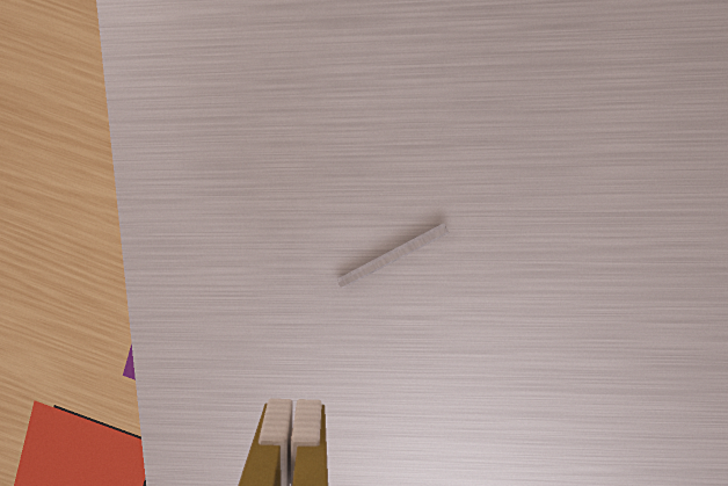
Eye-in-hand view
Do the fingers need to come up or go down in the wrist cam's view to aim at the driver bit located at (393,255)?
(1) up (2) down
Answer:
1
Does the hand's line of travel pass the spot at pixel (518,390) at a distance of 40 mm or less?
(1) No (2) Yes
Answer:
1
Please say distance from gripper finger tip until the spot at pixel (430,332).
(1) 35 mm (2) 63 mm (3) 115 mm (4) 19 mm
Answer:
2
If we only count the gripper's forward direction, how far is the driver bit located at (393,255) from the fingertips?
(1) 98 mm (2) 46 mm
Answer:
2
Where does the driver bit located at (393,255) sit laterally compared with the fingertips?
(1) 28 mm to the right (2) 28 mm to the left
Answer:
1
